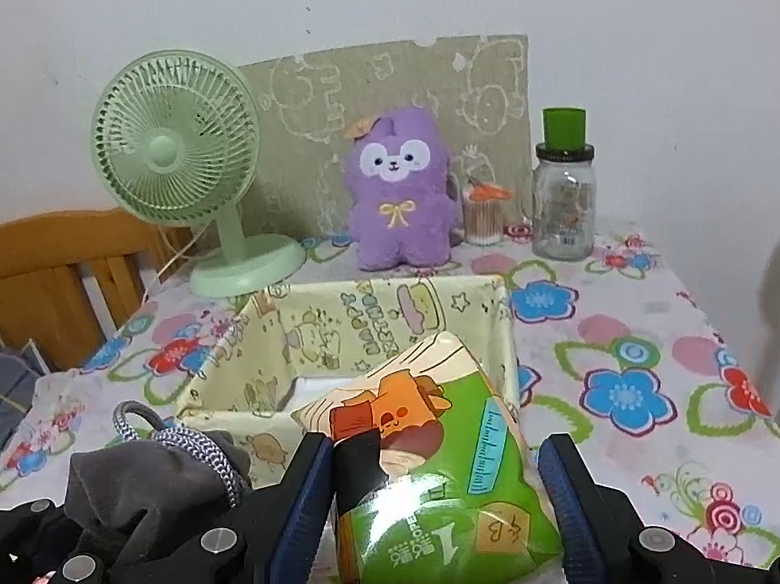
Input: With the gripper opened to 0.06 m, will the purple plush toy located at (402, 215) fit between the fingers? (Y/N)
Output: N.
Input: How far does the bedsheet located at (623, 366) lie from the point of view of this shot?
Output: Estimated at 0.411 m.
